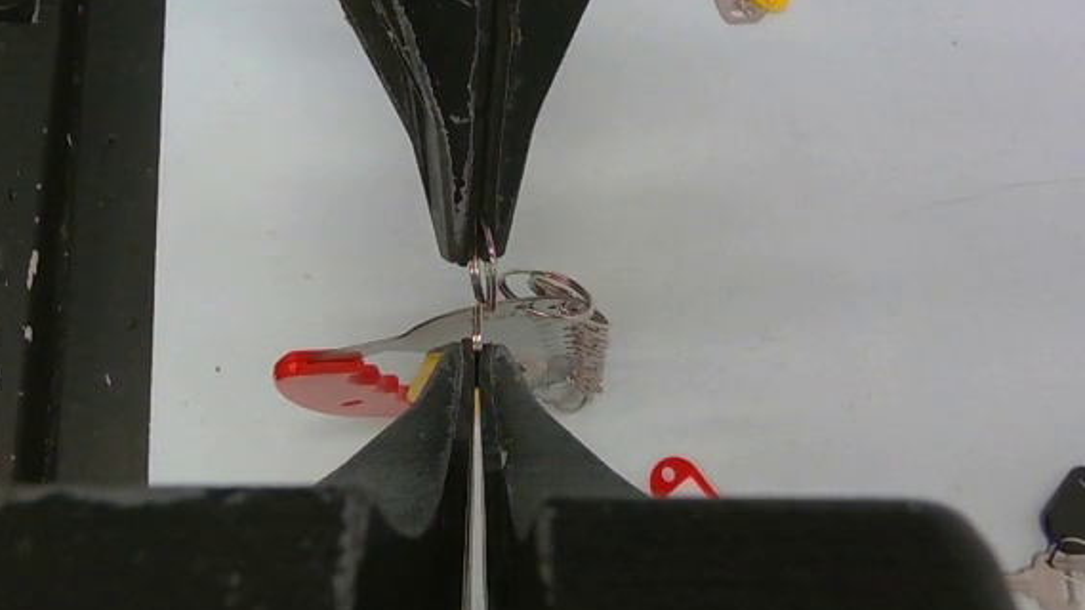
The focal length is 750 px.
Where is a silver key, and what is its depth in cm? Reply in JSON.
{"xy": [735, 4], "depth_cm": 39.1}
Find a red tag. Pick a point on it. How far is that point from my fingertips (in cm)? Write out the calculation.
Where the fingertips would meet: pixel (477, 359), depth ≈ 14.9 cm
Red tag: pixel (672, 471), depth ≈ 29.9 cm
Ahead = object depth − fingertip depth = 29.9 − 14.9 = 15.0 cm
Right of the fingertips ≈ 7.7 cm
Down from the fingertips ≈ 6.2 cm
Distance = √(ahead² + right² + down²) = √(15.0² + 7.7² + 6.2²) = 18.0 cm
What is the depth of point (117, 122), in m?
0.307
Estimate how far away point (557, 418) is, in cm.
29.9
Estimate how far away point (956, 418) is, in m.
0.338
